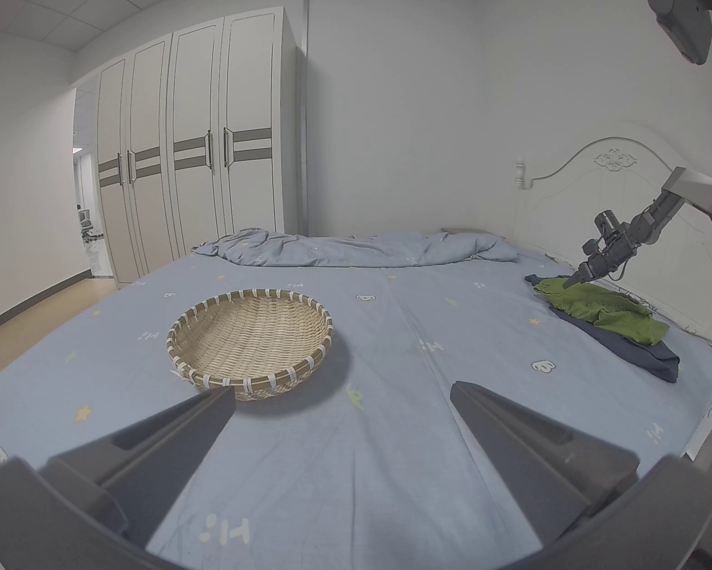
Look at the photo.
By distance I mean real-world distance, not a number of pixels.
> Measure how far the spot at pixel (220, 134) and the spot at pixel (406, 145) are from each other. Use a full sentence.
The real-world distance between the spot at pixel (220, 134) and the spot at pixel (406, 145) is approximately 1332 millimeters.
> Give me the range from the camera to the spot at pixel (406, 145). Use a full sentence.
Looking through the camera, the spot at pixel (406, 145) is about 1658 millimeters away.
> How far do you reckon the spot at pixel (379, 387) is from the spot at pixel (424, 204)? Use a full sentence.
The Euclidean distance from the spot at pixel (379, 387) to the spot at pixel (424, 204) measures 1782 millimeters.
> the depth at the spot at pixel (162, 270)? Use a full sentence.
From the lens, the spot at pixel (162, 270) is about 808 millimeters away.
